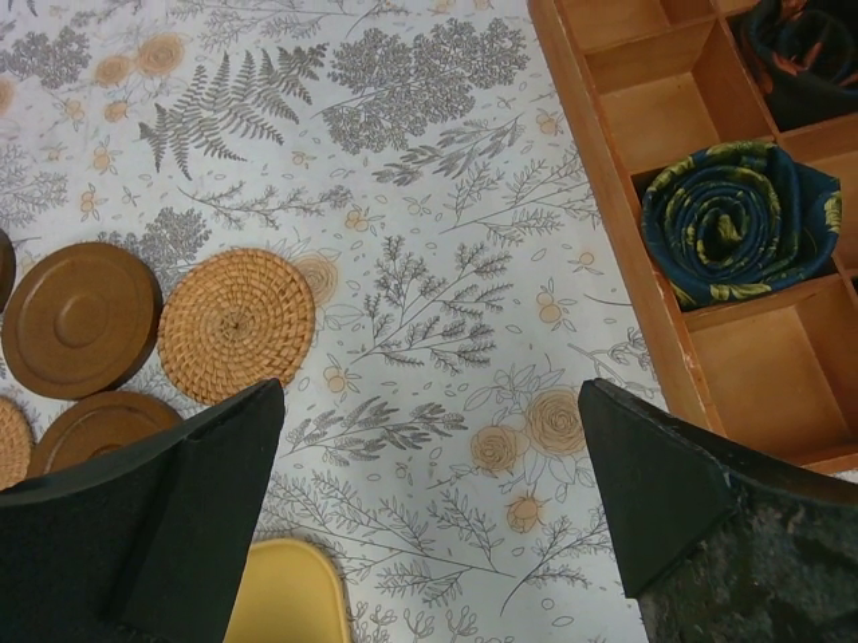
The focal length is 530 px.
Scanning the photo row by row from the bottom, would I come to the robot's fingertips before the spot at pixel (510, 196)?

yes

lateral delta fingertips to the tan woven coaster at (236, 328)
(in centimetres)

left: 12.8 cm

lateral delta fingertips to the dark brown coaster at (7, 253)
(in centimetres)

left: 30.9 cm

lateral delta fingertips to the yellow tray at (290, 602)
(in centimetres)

left: 8.1 cm

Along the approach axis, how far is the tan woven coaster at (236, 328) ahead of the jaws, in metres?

0.136 m

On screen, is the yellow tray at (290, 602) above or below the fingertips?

below

